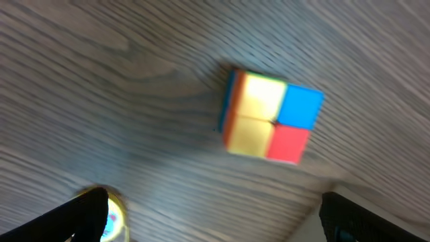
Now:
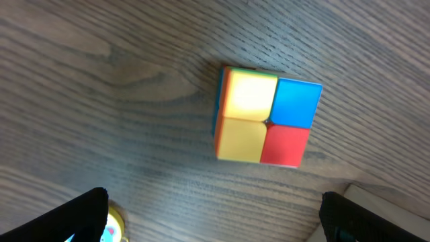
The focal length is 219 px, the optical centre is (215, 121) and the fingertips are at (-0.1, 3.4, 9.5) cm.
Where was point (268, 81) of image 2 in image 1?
[278, 85]
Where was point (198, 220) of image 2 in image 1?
[196, 211]
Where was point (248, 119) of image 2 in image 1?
[256, 117]
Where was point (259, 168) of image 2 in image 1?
[256, 164]
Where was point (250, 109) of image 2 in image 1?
[260, 109]
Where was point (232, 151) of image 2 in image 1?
[240, 146]
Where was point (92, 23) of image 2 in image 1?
[112, 18]
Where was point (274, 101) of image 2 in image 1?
[282, 104]
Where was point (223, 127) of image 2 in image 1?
[234, 123]
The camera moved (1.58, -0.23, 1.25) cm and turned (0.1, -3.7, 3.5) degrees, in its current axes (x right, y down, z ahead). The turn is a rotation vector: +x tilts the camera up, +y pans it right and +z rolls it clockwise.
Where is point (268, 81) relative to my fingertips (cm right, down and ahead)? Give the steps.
Match in image 1: (278, 85)
Lens distortion: small
Corrected for the turn = (278, 85) rotated by (-0.1, 3.7, -3.5) degrees = (291, 80)
Disparity in x = 291 - 268 = 23 px
Pixels from centre = 291 - 215 = 76 px
Depth = (focal length * move right - pixels from centre * move ahead) / disparity = (219 * 1.58 - 76 * 1.25) / 23 = (346.02 - 95) / 23 = 251.02 / 23 = 10.9 cm
Right of the camera = (x - centre x) * depth / focal length = (268 - 215) * 10.9 / 219 = 2.6 cm
Down from the camera = (y - centre y) * depth / focal length = (81 - 121) * 10.9 / 219 = -2.0 cm
Offset = (right, down, depth) - fingertips = (2.6, -2.0, 10.9) - (-0.1, 3.4, 9.5) = (2.7, -5.4, 1.4) cm
If I closed now, would that point be between the fingertips? no
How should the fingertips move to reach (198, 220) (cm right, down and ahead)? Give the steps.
Match in image 1: (196, 211)
Lens distortion: small
Corrected for the turn = (196, 211) rotated by (-0.1, 3.7, -3.5) degrees = (216, 212)
Disparity in x = 216 - 198 = 18 px
Pixels from centre = 216 - 215 = 1 px
Depth = (focal length * move right - pixels from centre * move ahead) / disparity = (219 * 1.58 - 1 * 1.25) / 18 = (346.02 - 1.25) / 18 = 344.77 / 18 = 19.2 cm
Right of the camera = (x - centre x) * depth / focal length = (198 - 215) * 19.2 / 219 = -1.5 cm
Down from the camera = (y - centre y) * depth / focal length = (220 - 121) * 19.2 / 219 = 8.7 cm
Offset = (right, down, depth) - fingertips = (-1.5, 8.7, 19.2) - (-0.1, 3.4, 9.5) = (-1.4, 5.3, 9.7) cm
If I closed now, would that point be between the fingertips? no
